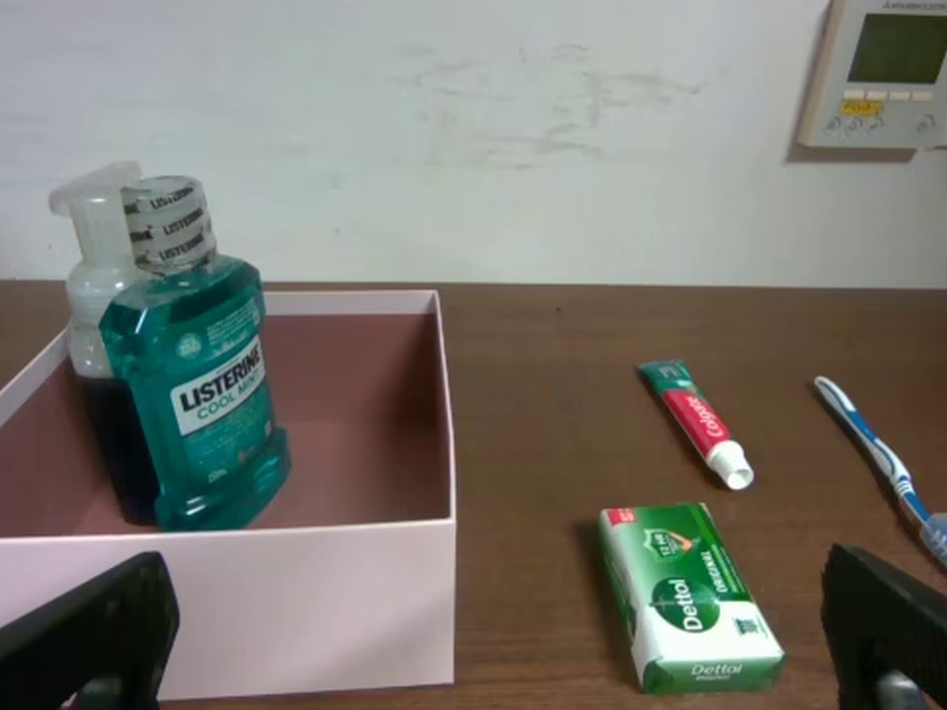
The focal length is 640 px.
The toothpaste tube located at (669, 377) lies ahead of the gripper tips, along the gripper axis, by 0.340 m.
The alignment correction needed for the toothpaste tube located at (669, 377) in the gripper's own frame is 0.133 m to the right and 0.136 m down.
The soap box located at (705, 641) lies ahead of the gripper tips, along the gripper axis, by 0.111 m.
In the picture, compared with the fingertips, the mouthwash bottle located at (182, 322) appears higher.
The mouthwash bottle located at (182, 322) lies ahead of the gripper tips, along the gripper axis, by 0.171 m.
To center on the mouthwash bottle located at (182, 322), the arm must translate left.
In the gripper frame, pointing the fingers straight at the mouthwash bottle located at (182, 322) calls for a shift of 0.124 m to the left and 0.026 m down.
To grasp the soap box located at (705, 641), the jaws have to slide right.
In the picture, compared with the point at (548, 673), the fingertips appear higher.
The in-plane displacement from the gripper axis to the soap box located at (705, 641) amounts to 0.088 m to the right and 0.138 m down.
